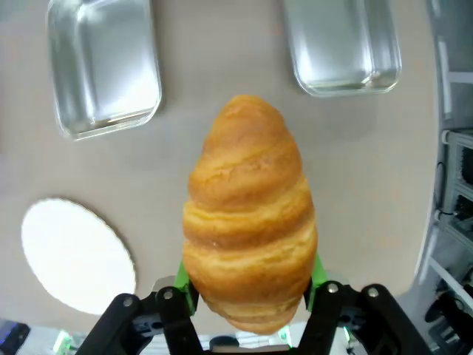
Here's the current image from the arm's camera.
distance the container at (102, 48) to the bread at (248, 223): 301 millimetres.
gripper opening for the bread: 57 millimetres.
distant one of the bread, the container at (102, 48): The container.
